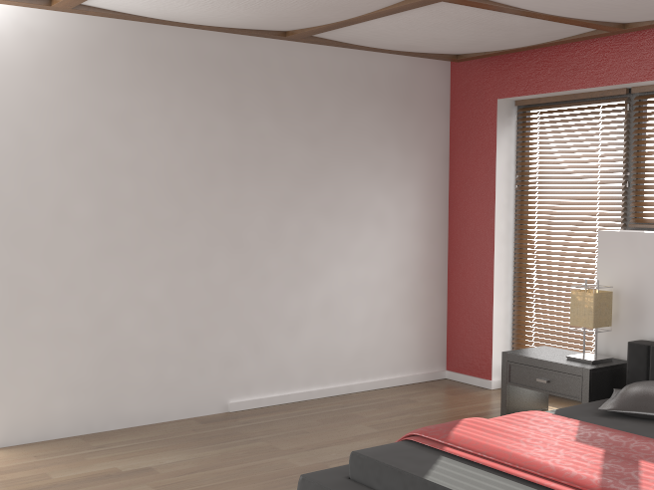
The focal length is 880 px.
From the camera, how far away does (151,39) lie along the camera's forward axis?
5359 millimetres

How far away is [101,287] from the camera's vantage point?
524cm

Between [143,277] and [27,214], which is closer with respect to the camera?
[27,214]

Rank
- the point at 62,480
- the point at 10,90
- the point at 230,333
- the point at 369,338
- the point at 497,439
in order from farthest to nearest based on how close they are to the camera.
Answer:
the point at 369,338, the point at 230,333, the point at 10,90, the point at 62,480, the point at 497,439

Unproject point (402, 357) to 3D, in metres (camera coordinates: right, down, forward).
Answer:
(0.56, 0.84, 6.57)

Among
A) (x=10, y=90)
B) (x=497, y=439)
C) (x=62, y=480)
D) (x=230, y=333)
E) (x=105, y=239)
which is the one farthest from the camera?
(x=230, y=333)

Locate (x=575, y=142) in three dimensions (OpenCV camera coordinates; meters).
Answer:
(1.70, -0.70, 6.03)

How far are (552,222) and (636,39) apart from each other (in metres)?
1.38

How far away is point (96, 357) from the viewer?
5.24 metres

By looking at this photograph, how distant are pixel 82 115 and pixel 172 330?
1.39m

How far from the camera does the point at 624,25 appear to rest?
5.05m

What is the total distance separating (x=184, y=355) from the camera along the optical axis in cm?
557

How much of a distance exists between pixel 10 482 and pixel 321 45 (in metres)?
3.39

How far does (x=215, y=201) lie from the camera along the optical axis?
18.5 ft

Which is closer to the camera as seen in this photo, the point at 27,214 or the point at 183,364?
the point at 27,214

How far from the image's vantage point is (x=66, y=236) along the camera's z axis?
5116mm

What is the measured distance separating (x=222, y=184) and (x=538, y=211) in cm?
225

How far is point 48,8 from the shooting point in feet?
15.3

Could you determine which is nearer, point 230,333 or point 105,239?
point 105,239

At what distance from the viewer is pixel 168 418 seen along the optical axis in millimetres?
5523

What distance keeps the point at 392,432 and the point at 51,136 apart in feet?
8.51

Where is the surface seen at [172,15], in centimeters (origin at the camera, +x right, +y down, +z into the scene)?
(-80, -120, 472)

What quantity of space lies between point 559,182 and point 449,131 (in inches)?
40.6
